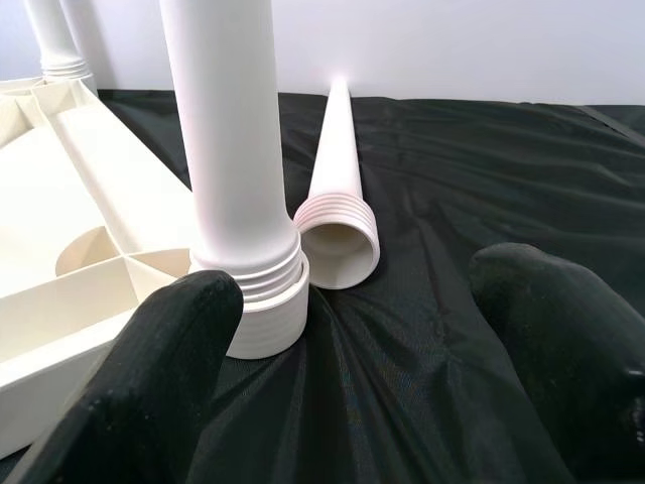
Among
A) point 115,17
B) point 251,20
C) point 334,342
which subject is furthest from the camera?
point 115,17

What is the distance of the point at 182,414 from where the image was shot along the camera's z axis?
6.7 cm

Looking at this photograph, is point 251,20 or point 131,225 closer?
point 251,20

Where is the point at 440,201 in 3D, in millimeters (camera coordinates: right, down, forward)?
(94, -28, 322)

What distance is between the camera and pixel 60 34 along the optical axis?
1.601 feet

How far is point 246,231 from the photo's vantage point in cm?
15.5

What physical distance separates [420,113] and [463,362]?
37.5 centimetres

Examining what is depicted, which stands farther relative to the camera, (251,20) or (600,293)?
(251,20)

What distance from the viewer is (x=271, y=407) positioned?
0.161 m

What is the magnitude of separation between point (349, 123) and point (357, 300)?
26.6cm

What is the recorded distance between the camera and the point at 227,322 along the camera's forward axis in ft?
0.300

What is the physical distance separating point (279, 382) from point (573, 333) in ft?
0.422

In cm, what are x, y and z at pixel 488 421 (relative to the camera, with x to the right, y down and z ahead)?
(6.5, 7.2, 15.8)

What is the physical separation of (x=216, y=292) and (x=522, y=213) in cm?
27.8

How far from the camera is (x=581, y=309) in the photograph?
0.066 meters

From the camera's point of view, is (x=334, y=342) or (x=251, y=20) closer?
(x=251, y=20)

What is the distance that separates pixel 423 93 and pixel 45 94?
0.462 meters

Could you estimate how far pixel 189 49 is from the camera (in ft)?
0.399

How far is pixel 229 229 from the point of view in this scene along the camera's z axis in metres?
0.155

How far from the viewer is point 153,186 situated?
0.944 feet

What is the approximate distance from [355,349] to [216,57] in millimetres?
133

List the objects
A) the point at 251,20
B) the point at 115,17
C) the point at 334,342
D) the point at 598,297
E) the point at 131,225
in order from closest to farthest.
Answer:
the point at 598,297
the point at 251,20
the point at 334,342
the point at 131,225
the point at 115,17

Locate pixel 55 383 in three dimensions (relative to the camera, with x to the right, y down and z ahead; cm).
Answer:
(-9.1, 5.0, 14.0)
